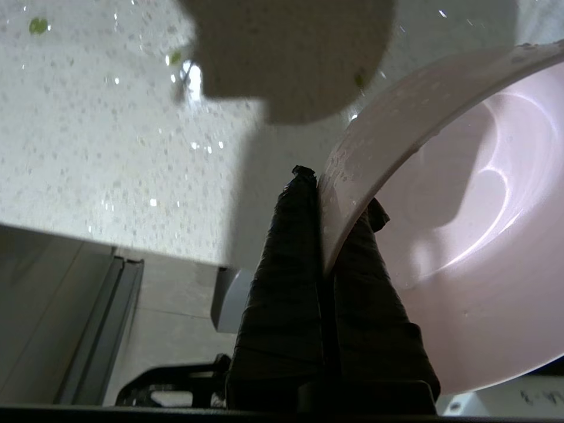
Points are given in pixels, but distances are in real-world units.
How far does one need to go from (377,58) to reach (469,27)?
0.06 metres

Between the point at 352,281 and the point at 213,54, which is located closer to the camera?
the point at 352,281

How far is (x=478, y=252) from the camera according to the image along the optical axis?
0.591ft

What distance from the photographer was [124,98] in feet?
0.71

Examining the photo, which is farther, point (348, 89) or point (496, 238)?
point (348, 89)

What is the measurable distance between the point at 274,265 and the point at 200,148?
6.31 inches

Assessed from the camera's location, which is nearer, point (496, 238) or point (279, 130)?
point (496, 238)

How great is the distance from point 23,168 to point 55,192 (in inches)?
0.86

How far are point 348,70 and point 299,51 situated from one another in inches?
1.27

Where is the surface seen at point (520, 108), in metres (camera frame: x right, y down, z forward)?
(0.090, -0.039, 0.146)

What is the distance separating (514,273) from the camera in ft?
0.56

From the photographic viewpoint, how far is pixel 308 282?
0.297ft

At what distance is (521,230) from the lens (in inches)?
6.74

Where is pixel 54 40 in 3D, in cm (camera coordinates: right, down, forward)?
(-11.7, -8.8, 19.7)

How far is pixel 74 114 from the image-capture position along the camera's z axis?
0.22m

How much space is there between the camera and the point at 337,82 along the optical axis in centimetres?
23.2

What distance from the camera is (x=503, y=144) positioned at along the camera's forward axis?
0.16 m

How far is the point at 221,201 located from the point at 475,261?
0.517 feet

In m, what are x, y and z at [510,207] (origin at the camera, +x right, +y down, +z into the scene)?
(0.102, -0.002, 0.171)

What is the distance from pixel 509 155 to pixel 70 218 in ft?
0.82

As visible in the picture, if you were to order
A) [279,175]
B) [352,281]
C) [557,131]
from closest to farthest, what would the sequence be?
[352,281] < [557,131] < [279,175]

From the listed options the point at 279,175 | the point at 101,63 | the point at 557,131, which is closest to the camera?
the point at 557,131

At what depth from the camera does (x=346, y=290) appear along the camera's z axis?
88 mm
